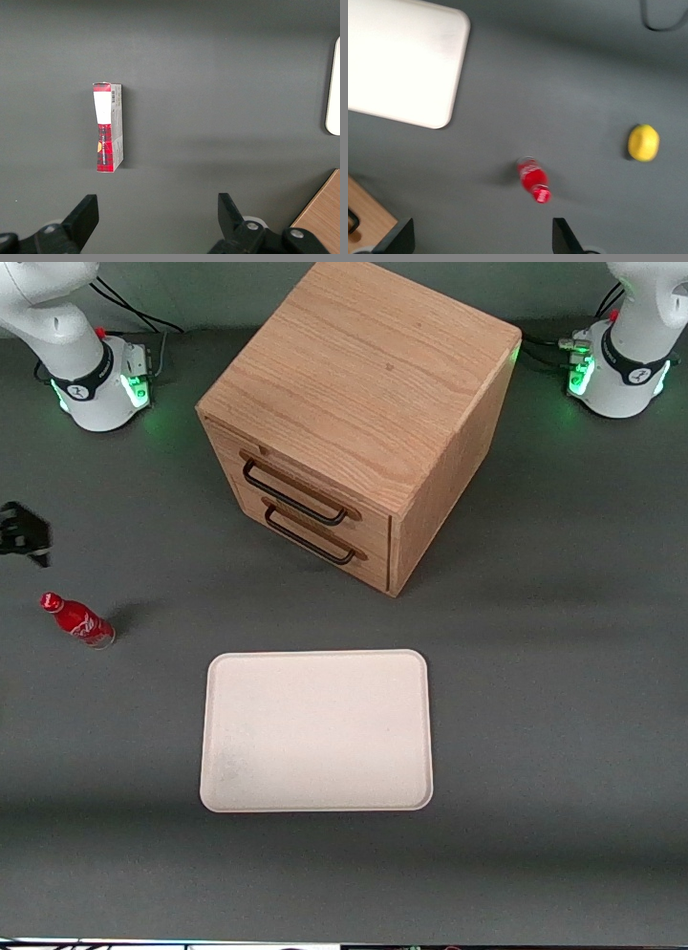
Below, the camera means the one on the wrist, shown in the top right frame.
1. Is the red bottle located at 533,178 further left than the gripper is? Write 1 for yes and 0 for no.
0
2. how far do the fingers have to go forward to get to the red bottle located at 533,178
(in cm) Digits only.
29.0
